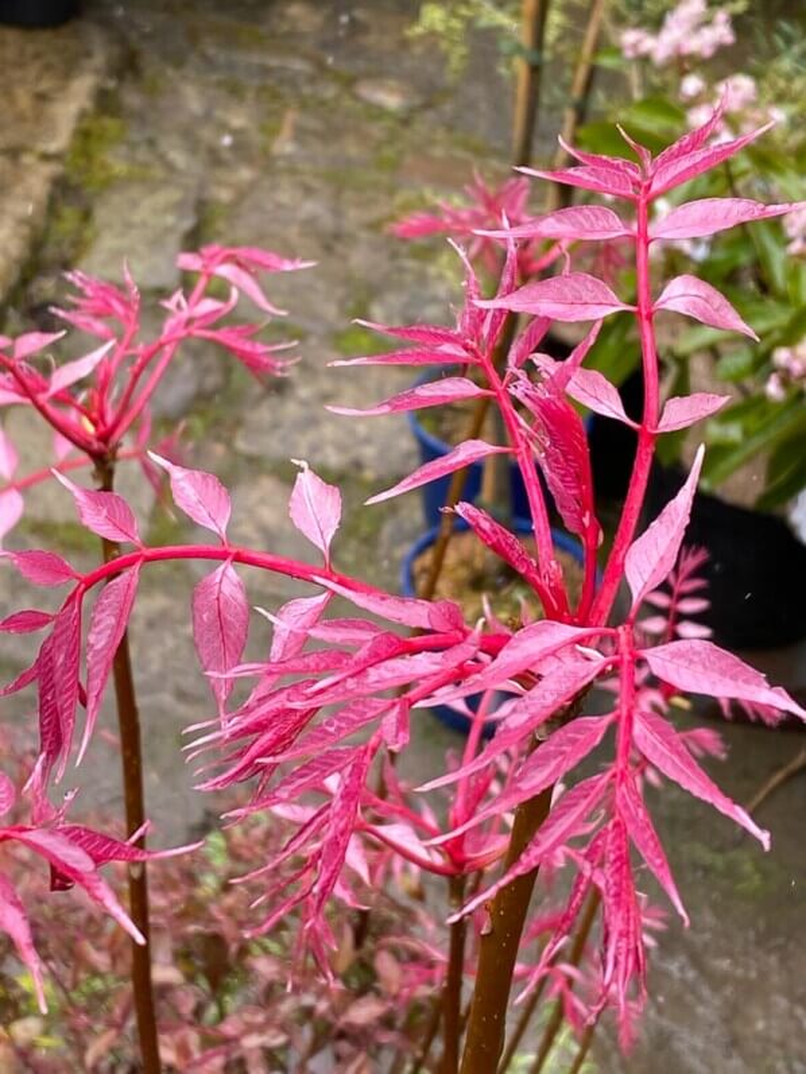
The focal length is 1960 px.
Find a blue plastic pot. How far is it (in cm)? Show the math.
Pixel: (411, 590)
Endpoints: (441, 722), (516, 518)
Size in the image = √((516 − 441)² + (722 − 518)²) = 217 px
Real size ≈ 21.5 cm
Distance = focal length × real size / size in the image = 1960 × 21.5 / 217 = 194.2 cm
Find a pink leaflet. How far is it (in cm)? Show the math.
Pixel: (105, 642)
Endpoints: (77, 763), (124, 572)
Size in the image = √((124 − 77)² + (763 − 572)²) = 197 px
Real size ≈ 7.7 cm
Distance = focal length × real size / size in the image = 1960 × 7.7 / 197 = 76.6 cm
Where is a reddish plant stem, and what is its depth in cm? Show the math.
Pixel: (643, 433)
Endpoints: (603, 619), (643, 190)
Size in the image = √((643 − 603)² + (619 − 190)²) = 431 px
Real size ≈ 16.9 cm
Distance = focal length × real size / size in the image = 1960 × 16.9 / 431 = 76.9 cm
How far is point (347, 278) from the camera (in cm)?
244.1
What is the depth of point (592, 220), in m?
0.781
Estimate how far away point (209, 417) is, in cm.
220.1
